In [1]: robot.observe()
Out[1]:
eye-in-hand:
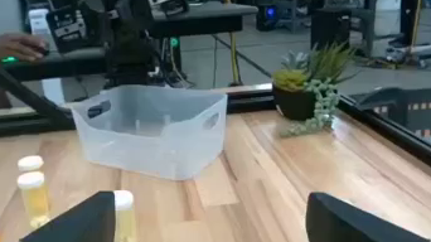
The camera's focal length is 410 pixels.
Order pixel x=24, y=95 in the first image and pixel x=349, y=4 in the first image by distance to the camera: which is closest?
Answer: Pixel x=24, y=95 in the first image.
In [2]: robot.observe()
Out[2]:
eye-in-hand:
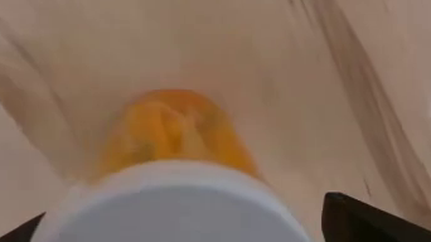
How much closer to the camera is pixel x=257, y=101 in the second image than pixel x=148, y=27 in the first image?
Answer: 15.9 inches.
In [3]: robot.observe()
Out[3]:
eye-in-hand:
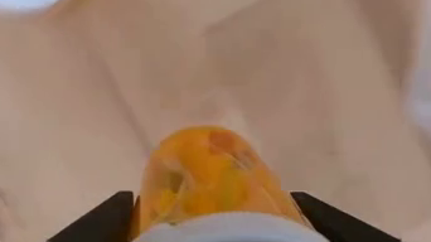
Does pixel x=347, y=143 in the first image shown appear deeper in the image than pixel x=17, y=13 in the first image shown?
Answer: Nope.
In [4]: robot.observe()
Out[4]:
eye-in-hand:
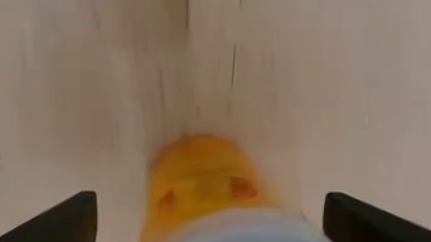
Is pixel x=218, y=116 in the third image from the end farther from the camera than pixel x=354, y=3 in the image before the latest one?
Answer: Nope.
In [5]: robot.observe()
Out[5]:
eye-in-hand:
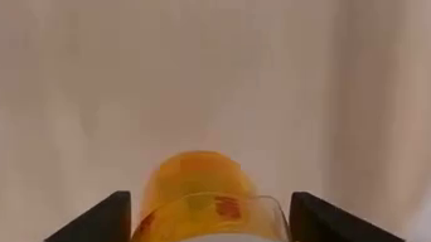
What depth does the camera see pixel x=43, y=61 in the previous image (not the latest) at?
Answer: 4.8 inches.
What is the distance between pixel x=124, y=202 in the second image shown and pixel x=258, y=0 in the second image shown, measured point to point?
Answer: 2.9 inches.
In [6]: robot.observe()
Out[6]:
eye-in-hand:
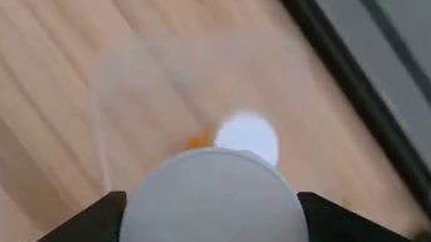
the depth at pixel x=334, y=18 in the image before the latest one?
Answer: 6.5 inches.
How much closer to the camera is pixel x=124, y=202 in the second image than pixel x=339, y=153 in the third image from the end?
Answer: 3.5 inches.
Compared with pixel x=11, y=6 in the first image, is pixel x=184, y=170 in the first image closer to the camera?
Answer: Yep.
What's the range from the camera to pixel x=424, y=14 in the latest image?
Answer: 43.4 inches.
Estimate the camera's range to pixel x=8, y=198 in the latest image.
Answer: 10.4 inches.
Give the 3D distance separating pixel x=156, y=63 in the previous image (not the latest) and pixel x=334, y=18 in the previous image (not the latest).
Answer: 2.8 inches.
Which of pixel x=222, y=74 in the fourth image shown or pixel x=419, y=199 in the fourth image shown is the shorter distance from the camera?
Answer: Pixel x=222, y=74 in the fourth image shown.
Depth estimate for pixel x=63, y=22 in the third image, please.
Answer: 7.1 inches.
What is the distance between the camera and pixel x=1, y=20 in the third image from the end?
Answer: 4.6 inches.
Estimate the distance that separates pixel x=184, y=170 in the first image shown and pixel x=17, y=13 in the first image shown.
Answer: 191.5 inches.
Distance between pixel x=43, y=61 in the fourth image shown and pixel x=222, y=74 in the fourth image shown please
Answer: 2.2 inches.
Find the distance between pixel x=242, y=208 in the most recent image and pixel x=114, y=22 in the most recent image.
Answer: 9.8 inches.
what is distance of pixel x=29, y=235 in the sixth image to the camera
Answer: 10.4 inches.
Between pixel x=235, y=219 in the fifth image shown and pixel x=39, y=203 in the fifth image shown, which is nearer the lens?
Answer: Pixel x=235, y=219 in the fifth image shown.
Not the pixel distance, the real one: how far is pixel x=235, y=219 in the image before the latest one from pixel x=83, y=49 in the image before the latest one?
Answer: 3.8 inches.
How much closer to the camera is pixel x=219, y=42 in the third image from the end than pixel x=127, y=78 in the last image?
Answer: 7.1 inches.
